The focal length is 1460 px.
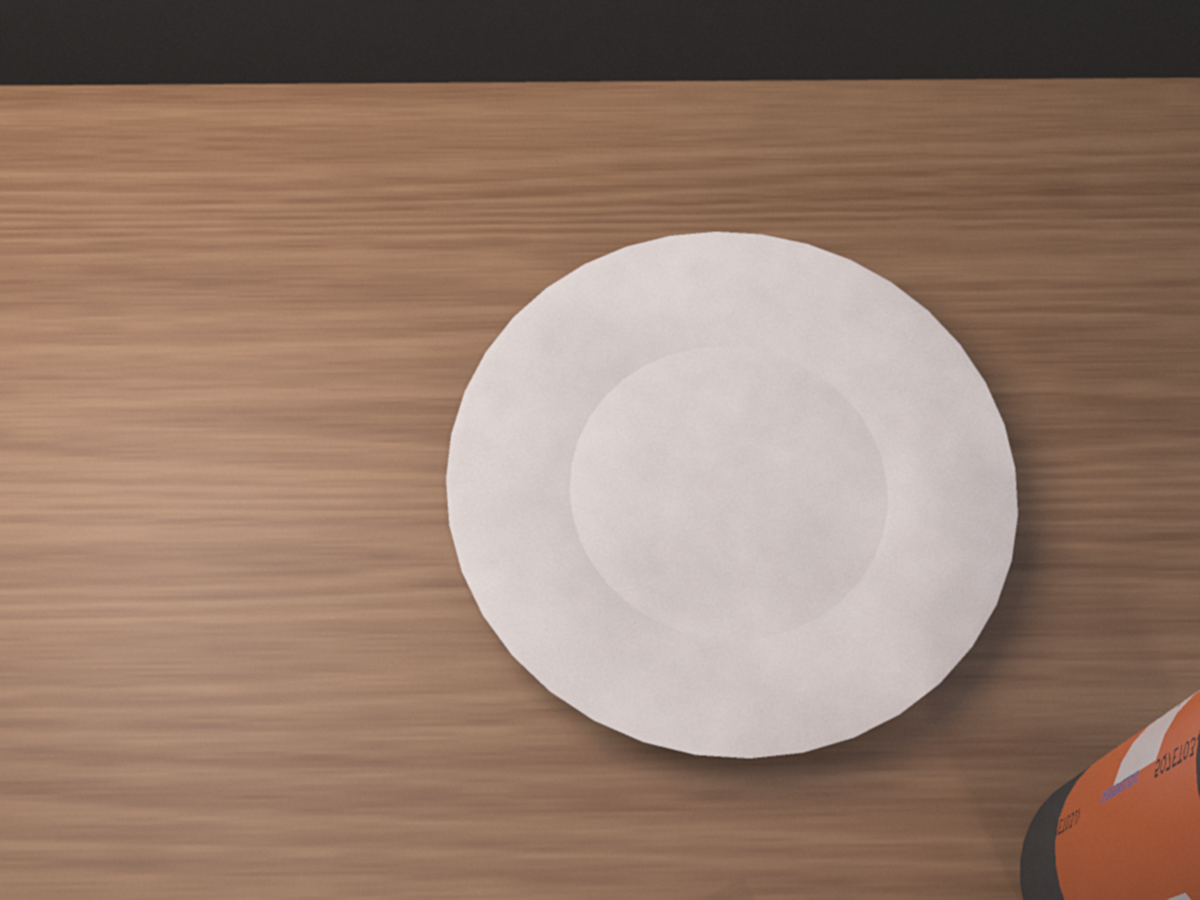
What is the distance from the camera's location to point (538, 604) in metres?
0.49

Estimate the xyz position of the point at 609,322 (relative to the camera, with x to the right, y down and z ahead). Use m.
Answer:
(0.003, -0.047, 0.538)

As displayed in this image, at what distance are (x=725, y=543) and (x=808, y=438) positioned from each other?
51 mm

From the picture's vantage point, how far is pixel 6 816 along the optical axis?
474mm

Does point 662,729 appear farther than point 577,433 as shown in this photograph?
No

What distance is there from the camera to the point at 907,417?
20.64 inches

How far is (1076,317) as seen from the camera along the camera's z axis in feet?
1.81

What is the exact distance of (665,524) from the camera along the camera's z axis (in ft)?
1.68

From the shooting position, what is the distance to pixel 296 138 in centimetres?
58.4

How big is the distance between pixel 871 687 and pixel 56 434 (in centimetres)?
30.2

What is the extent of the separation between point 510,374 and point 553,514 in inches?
2.14

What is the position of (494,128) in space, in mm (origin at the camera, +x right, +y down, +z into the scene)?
(-42, -129, 587)

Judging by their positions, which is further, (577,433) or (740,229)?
(740,229)

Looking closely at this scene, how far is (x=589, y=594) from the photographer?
0.50m

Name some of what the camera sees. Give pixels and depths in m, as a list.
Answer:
- plate [732, 494]: 0.517 m

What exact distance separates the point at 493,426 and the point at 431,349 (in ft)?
0.15

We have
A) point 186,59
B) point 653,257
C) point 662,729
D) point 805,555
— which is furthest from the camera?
point 186,59

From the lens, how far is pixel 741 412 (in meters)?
0.53
